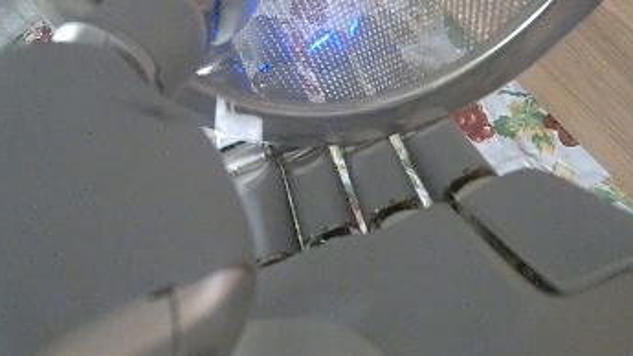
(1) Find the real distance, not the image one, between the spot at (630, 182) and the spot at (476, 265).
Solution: roughly 47.8 centimetres
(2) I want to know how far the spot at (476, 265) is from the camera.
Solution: roughly 6.5 centimetres
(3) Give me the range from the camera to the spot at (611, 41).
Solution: roughly 34.0 centimetres
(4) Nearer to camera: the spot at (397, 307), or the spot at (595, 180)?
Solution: the spot at (397, 307)
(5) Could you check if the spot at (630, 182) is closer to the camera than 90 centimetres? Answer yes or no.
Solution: yes
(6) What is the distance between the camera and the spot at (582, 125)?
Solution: roughly 44.1 centimetres
